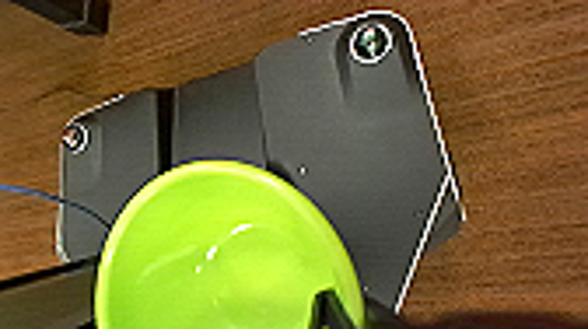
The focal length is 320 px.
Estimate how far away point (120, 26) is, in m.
0.86
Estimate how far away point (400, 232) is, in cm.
37.3
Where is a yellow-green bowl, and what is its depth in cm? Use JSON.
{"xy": [222, 257], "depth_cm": 17.0}
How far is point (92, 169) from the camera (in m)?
0.58
